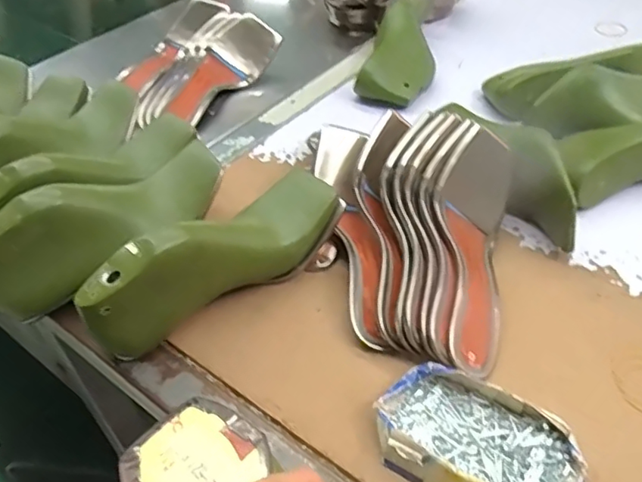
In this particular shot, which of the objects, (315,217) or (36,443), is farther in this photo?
(36,443)

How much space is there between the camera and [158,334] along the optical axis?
43.7 cm

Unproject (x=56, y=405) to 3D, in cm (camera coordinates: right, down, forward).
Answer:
(-73.7, 45.7, 152.3)

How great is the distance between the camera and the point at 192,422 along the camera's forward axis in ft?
1.073

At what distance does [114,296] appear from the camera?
0.390 metres

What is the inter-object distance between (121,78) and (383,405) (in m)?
0.567

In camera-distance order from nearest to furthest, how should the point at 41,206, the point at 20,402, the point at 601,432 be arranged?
the point at 601,432 < the point at 41,206 < the point at 20,402

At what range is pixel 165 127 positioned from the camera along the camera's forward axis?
0.582m

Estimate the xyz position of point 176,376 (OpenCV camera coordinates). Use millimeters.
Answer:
(-114, 107, 434)

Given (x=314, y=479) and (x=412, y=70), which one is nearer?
(x=314, y=479)

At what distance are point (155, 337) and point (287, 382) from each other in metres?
0.111

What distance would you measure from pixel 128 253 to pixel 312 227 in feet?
0.525

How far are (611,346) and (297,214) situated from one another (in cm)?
28.1

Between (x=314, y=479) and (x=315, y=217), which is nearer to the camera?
(x=314, y=479)

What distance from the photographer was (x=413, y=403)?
0.404 m

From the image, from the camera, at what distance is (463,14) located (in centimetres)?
91.6

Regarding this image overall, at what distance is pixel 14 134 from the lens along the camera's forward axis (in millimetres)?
531

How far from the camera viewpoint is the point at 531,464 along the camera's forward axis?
36.4 centimetres

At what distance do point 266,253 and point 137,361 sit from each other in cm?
13.5

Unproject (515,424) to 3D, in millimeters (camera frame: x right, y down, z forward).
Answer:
(135, 127, 385)

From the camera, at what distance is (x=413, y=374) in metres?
0.413

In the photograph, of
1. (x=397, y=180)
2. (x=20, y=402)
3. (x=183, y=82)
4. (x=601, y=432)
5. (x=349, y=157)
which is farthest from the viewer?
(x=20, y=402)

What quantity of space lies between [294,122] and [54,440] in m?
1.306
